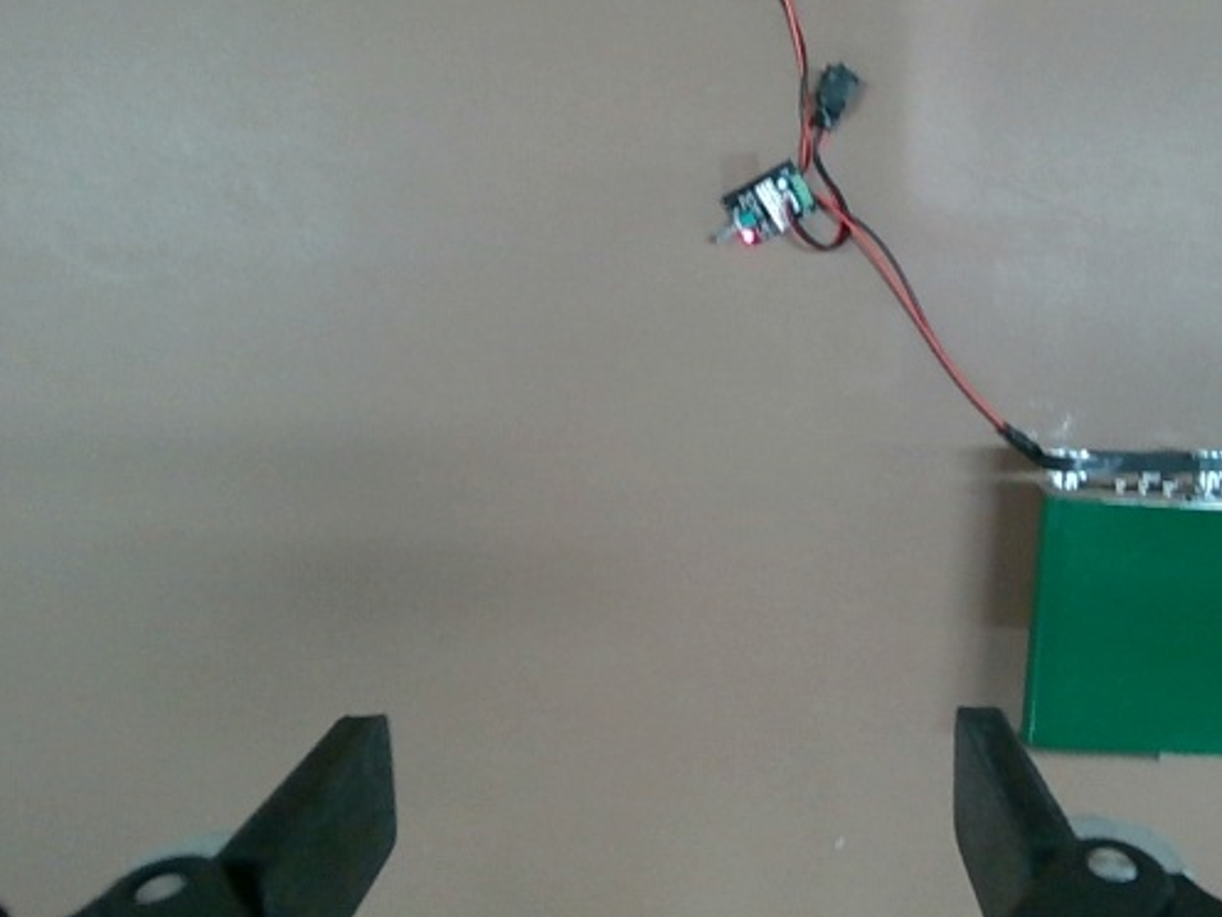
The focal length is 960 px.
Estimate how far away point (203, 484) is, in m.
0.597
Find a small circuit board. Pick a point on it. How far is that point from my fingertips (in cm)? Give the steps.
Where the fingertips would meet: pixel (679, 734), depth ≈ 16.4 cm
Small circuit board: pixel (762, 208), depth ≈ 58.6 cm
Ahead = object depth − fingertip depth = 58.6 − 16.4 = 42.2 cm
Right of the fingertips ≈ 2.4 cm
Down from the fingertips ≈ -16.3 cm
Straight-line distance = √(ahead² + right² + down²) = √(42.2² + 2.4² + (-16.3)²) = 45.3 cm
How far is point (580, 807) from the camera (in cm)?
62.1
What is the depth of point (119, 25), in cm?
57.4
